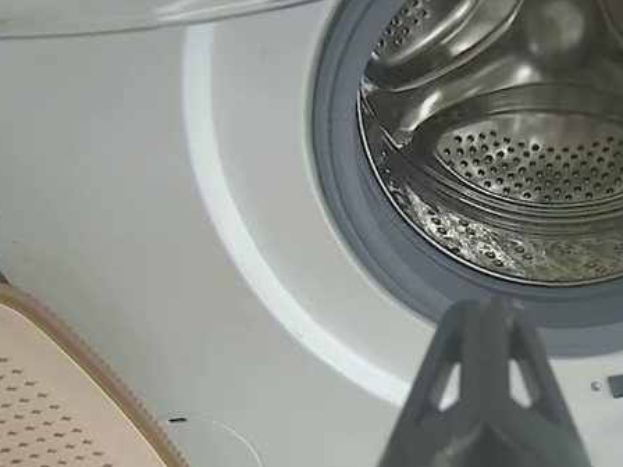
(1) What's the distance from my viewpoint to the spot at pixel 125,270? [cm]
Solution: It's about 58.2 cm away.
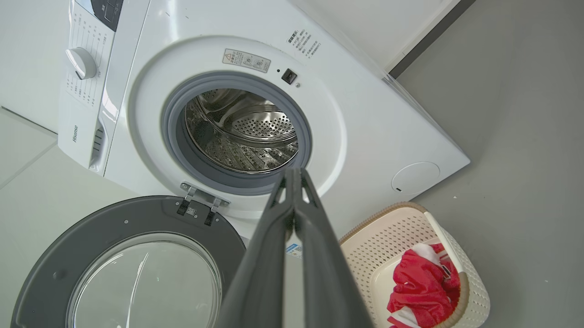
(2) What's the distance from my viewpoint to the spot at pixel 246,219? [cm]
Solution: It's about 68.8 cm away.
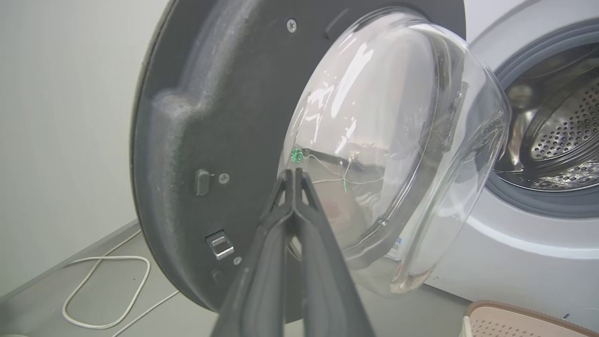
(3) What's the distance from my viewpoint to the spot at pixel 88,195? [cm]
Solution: It's about 72.8 cm away.
